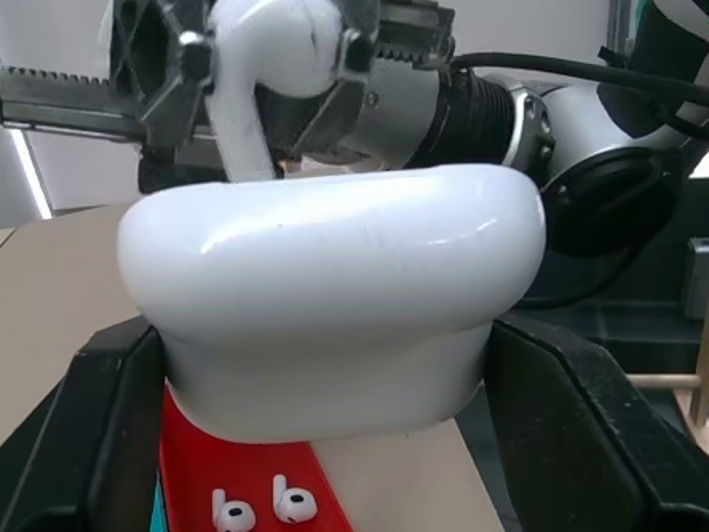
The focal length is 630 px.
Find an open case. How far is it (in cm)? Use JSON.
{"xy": [331, 291], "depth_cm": 7.8}
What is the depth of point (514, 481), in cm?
8.6
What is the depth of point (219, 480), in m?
0.294
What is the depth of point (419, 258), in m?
0.077
